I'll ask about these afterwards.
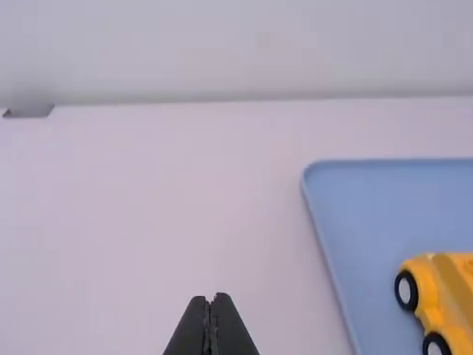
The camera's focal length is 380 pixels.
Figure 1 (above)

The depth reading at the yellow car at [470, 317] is 22.8 centimetres.
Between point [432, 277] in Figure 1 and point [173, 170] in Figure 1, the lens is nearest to point [432, 277] in Figure 1.
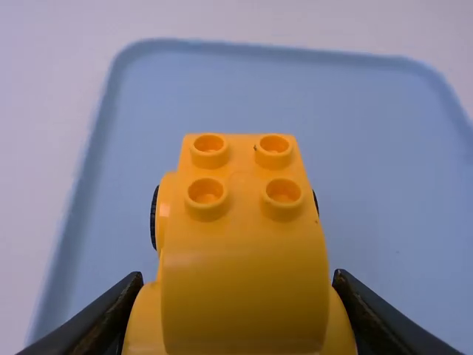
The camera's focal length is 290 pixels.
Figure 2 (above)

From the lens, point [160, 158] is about 19.1 centimetres away.
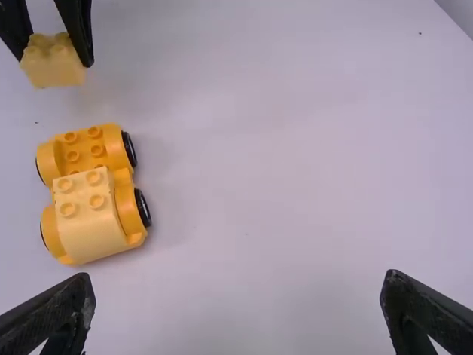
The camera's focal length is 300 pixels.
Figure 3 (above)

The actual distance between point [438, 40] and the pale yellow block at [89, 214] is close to 37.3 centimetres.
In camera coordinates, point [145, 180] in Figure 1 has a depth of 40.0 centimetres.
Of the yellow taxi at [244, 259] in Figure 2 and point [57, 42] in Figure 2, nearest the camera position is the yellow taxi at [244, 259] in Figure 2.
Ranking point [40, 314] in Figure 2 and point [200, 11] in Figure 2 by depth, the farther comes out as point [200, 11] in Figure 2.
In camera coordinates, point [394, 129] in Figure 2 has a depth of 22.4 centimetres.
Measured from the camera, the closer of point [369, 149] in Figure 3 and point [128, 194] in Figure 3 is point [128, 194] in Figure 3.
